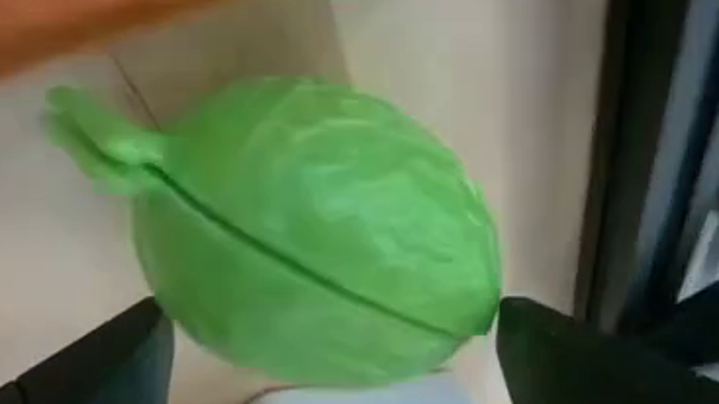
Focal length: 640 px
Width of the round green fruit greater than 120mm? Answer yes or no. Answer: No
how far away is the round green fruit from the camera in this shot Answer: Depth: 88mm.
